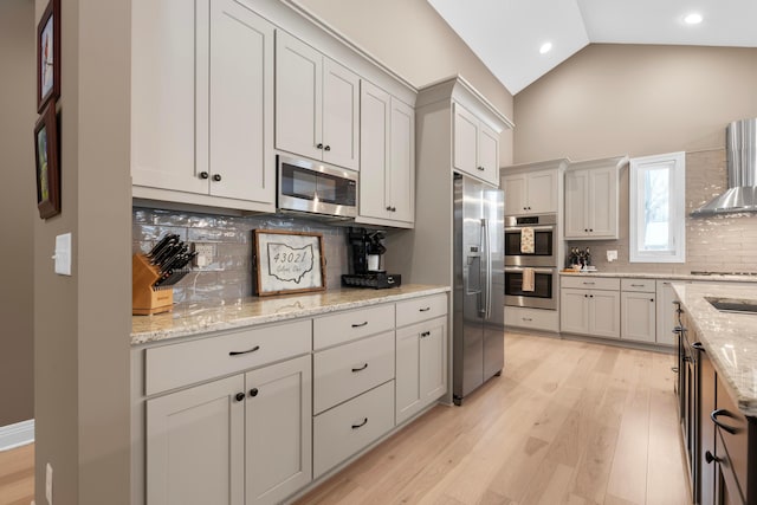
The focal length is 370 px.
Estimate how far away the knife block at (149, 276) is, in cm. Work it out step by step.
Edge pixels: (141, 252), (141, 315)
Actual size ≈ 26.3 cm
Size in pixels = 315 - 252 = 63 px
Distance = focal length · actual size / size in pixels = 370 · 26.3 / 63 = 154.5 cm
